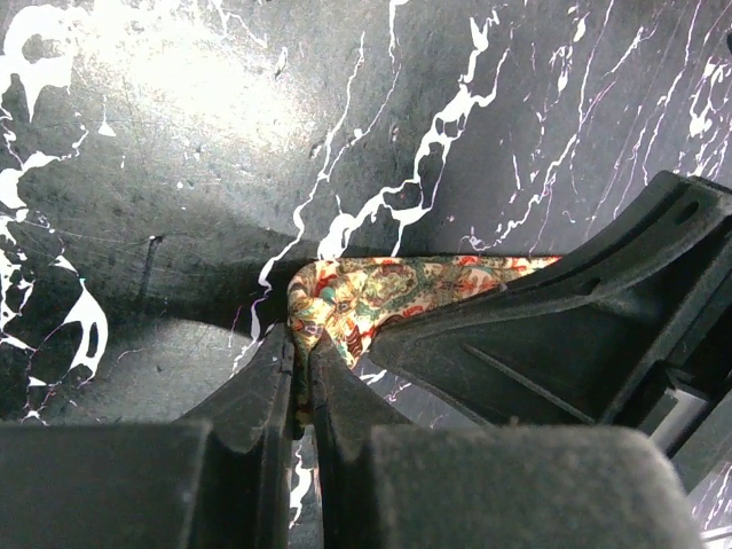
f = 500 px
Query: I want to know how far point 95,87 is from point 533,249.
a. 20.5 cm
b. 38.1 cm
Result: a.
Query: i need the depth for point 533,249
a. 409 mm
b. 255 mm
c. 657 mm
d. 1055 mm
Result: b.
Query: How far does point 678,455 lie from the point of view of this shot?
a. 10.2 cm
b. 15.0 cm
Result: b.
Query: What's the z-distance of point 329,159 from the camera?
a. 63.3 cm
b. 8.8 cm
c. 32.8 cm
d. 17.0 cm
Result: d.
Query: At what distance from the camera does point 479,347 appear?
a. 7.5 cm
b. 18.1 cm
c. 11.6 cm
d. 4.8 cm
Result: b.
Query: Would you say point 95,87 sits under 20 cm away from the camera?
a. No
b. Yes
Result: b.
